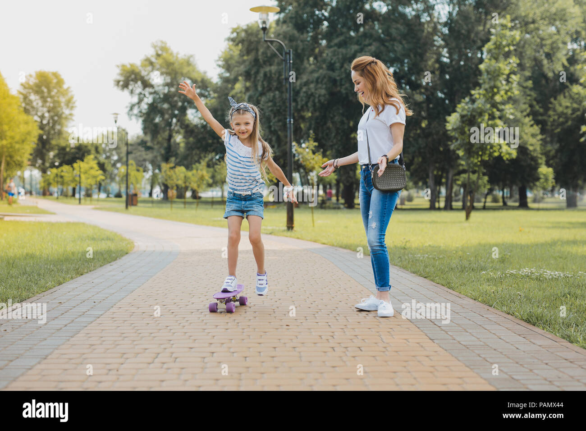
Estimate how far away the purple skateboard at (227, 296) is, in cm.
499.2
